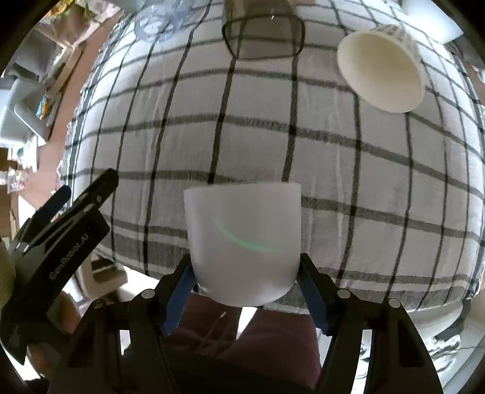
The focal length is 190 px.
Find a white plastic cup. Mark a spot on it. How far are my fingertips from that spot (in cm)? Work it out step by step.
Where the fingertips would meet: at (246, 260), depth ≈ 12.9 cm
White plastic cup: at (245, 230), depth ≈ 8.5 cm
Forward = object depth - fingertip depth = 8.5 - 12.9 = -4.4 cm
Right of the fingertips ≈ -0.1 cm
Down from the fingertips ≈ -2.7 cm
Distance = sqrt(forward^2 + right^2 + down^2) = sqrt((-4.4)^2 + (-0.1)^2 + (-2.7)^2) = 5.2 cm
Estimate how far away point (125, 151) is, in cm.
17.0
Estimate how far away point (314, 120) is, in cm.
13.2
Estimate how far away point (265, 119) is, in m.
0.140
